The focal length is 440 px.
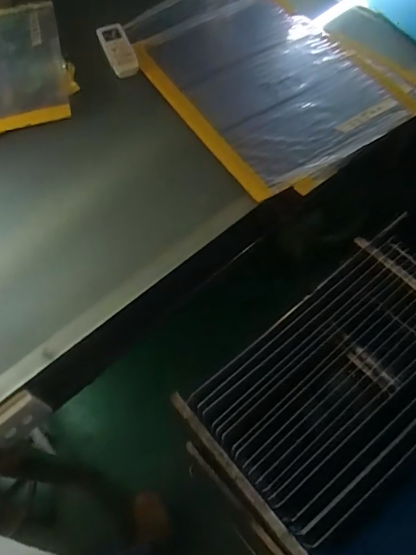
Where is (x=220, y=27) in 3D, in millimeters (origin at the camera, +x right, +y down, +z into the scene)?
(26, -521, 929)

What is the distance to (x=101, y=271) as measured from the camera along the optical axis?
0.695 metres

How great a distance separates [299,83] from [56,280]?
0.576 meters

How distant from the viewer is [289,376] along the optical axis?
63.3 centimetres

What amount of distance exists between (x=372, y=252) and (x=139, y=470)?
2.779 ft

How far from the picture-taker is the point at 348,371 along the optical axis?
63.7 centimetres

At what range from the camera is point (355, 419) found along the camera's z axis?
0.603 m

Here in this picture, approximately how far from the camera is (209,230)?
681mm

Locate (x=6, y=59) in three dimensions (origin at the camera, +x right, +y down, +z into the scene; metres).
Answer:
(-0.406, -0.438, 0.890)

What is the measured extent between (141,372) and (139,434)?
185 mm

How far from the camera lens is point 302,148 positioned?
75.5 cm

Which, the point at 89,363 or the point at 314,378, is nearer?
the point at 314,378

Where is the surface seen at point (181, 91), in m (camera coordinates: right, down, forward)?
(-0.050, -0.353, 0.844)

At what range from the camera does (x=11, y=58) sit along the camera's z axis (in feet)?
2.913

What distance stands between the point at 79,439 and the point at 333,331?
0.885 m

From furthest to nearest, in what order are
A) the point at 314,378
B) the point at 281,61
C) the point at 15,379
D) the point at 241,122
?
the point at 281,61, the point at 241,122, the point at 314,378, the point at 15,379

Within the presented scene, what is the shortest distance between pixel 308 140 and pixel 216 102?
0.635 ft

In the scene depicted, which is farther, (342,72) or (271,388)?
(342,72)

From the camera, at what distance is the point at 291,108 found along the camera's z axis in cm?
80.4

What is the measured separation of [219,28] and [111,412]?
3.384 ft

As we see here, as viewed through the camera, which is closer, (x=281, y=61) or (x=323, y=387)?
(x=323, y=387)

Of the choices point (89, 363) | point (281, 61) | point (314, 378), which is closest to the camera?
point (314, 378)

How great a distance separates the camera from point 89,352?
69.5 centimetres
